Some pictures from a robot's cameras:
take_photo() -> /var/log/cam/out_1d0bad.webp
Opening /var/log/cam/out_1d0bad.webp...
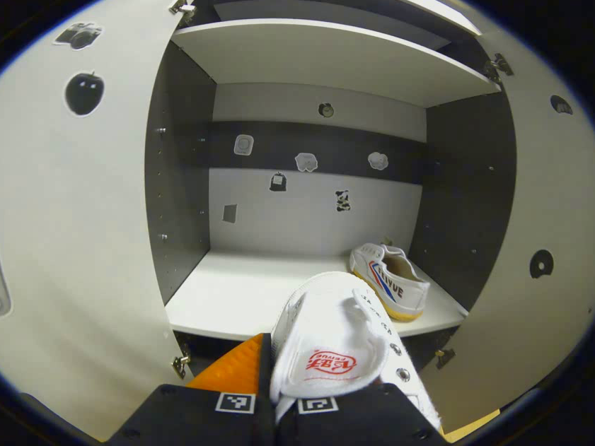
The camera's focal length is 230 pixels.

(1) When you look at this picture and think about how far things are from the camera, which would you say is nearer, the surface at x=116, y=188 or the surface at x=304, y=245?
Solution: surface at x=116, y=188
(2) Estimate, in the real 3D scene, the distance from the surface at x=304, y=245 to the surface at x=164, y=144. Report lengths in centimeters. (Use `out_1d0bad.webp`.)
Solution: 37.6
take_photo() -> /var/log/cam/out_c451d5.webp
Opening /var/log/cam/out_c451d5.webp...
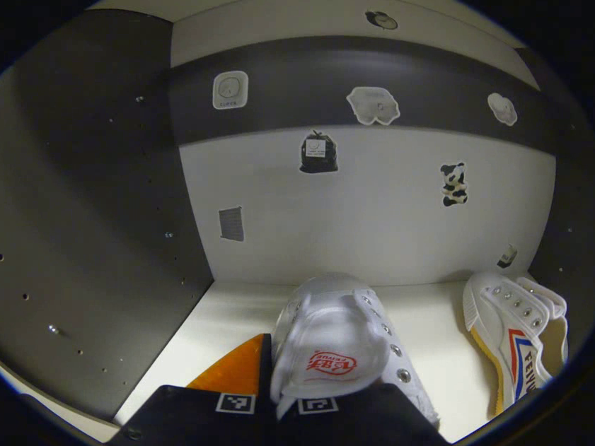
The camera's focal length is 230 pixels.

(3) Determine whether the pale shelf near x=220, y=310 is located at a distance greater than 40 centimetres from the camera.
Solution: nope
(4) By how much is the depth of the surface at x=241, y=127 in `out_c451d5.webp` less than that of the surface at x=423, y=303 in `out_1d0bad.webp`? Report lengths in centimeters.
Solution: 7.7
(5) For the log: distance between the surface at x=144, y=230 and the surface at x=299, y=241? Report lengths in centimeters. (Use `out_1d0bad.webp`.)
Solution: 35.7
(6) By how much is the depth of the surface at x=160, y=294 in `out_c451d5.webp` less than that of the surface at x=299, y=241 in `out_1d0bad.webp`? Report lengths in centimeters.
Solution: 32.8
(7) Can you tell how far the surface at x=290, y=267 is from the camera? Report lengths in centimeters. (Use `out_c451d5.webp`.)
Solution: 25.7
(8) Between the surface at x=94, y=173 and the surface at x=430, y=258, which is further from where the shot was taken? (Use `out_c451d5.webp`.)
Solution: surface at x=430, y=258
